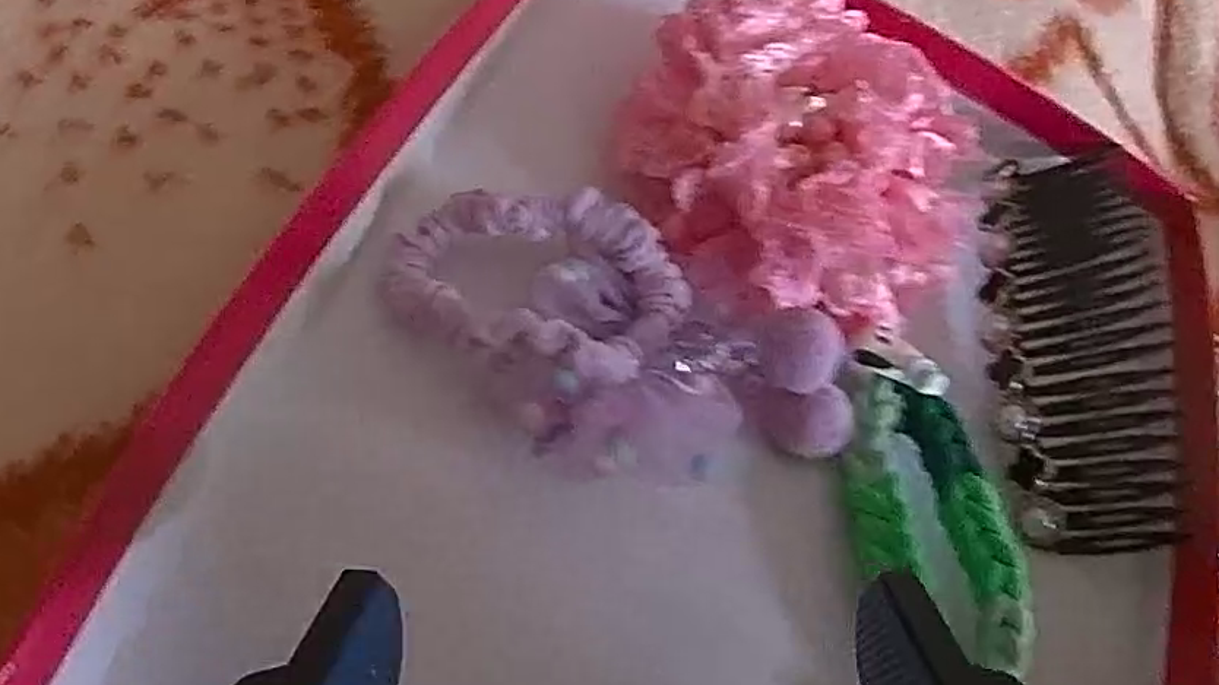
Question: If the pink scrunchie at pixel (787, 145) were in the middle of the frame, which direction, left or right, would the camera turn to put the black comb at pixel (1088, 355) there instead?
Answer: right

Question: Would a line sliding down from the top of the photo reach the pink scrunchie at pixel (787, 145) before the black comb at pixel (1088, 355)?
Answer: yes

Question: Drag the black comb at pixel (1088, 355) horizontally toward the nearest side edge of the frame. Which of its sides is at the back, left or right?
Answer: left

